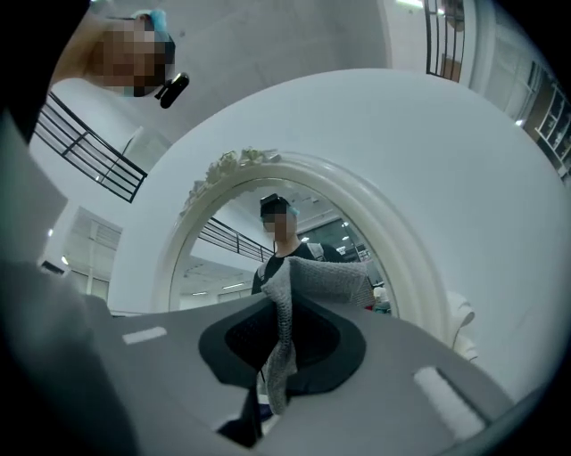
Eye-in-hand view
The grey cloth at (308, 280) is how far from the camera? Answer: approximately 3.8 inches
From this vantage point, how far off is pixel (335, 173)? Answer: approximately 7.1 inches
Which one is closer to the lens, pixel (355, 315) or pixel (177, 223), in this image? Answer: pixel (355, 315)
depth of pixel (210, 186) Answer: approximately 11.5 inches
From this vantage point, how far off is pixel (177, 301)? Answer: approximately 10.1 inches
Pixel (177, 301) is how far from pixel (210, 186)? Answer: approximately 12.0 inches
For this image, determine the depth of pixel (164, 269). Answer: approximately 10.0 inches
